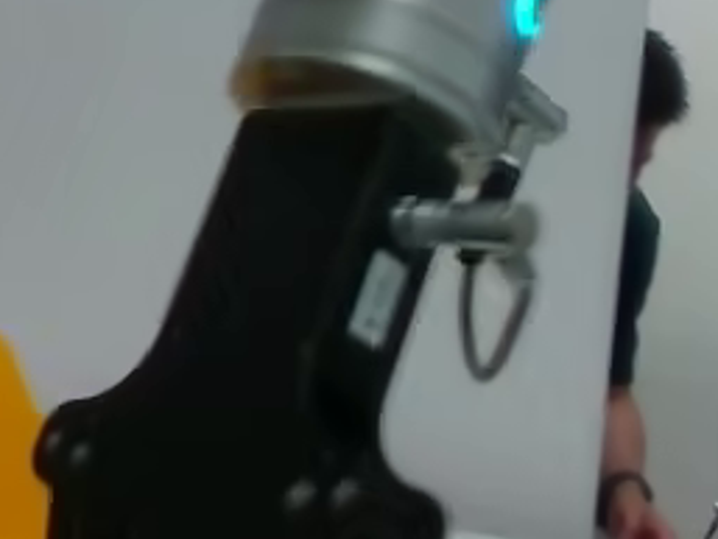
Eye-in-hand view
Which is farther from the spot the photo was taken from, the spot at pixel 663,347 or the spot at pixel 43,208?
My answer is the spot at pixel 663,347.
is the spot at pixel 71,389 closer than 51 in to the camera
Yes.
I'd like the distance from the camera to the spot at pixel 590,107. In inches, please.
Its depth is about 33.2 in.
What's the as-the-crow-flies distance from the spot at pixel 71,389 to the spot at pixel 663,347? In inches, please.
About 65.1 in apart.
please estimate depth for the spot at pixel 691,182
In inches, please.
Maybe 95.2 in.
